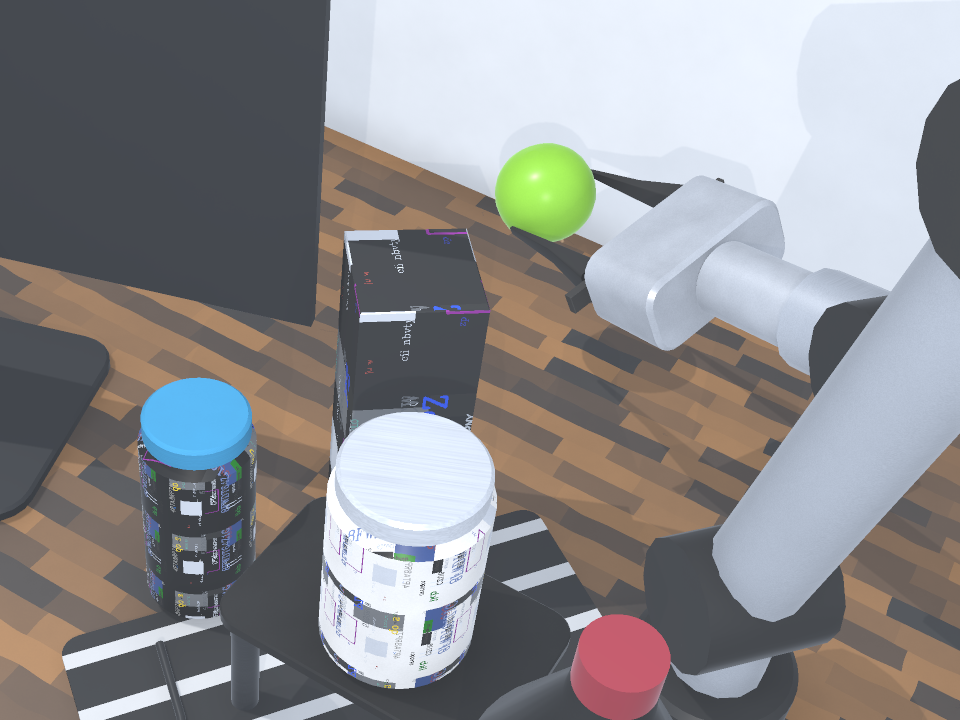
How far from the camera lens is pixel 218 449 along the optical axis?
0.708 metres

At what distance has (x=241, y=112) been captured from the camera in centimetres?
69.7

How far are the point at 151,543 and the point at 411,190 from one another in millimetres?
466

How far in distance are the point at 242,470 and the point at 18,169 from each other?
0.208 meters

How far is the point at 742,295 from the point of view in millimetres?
751

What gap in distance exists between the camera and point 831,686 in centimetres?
82.2

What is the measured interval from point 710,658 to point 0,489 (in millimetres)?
444

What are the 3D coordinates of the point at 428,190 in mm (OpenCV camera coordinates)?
(-43, -142, 1143)

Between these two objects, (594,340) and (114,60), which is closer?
(114,60)

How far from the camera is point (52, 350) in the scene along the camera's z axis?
3.078 ft

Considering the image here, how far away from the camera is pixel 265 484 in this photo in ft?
2.907

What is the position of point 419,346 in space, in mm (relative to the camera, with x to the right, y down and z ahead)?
(-32, -7, 723)

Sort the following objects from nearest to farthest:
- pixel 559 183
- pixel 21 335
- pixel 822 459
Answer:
pixel 822 459, pixel 559 183, pixel 21 335

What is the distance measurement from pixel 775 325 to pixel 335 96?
21.97 inches

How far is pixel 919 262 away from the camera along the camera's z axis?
0.521 meters

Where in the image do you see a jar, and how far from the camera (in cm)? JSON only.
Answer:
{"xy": [197, 493], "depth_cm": 72.0}

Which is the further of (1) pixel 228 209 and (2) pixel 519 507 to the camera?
(2) pixel 519 507

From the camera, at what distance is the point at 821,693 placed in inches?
32.20
